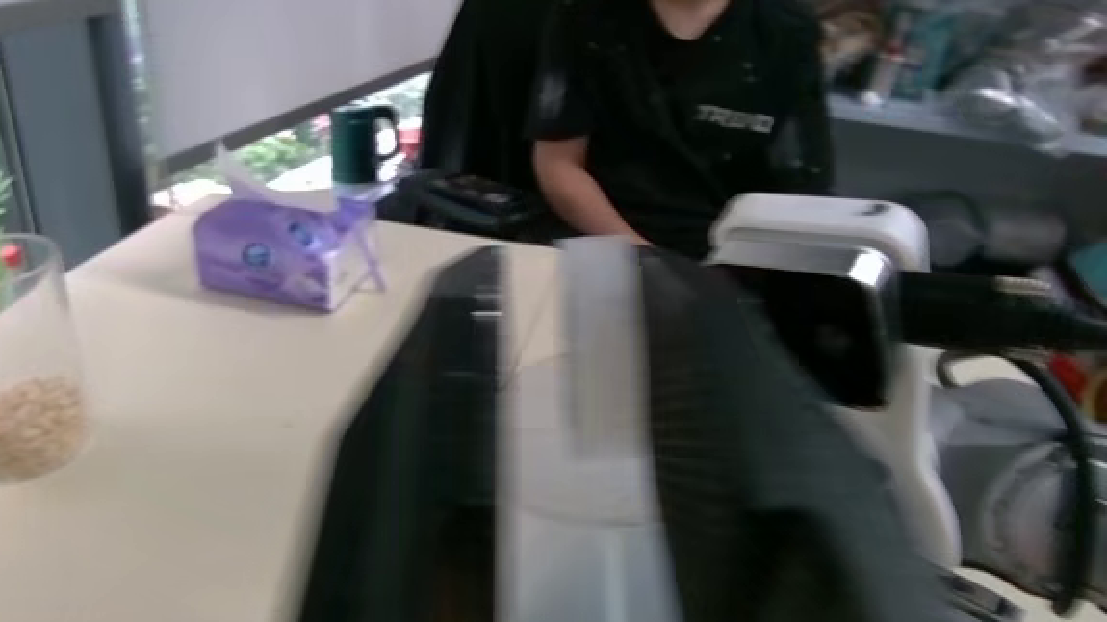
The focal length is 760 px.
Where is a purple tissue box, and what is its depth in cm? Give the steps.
Position in the image: (287, 255)
Endpoints: (196, 253), (374, 256)
Size in pixels = sqrt((374 - 196)^2 + (256 - 253)^2) = 178 px
Actual size ≈ 13.5 cm
Distance from the camera = focal length * actual size / size in pixels = 760 * 13.5 / 178 = 57.6 cm
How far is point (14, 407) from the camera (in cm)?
39.7
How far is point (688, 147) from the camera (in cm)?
102.7
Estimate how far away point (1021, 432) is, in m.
0.237
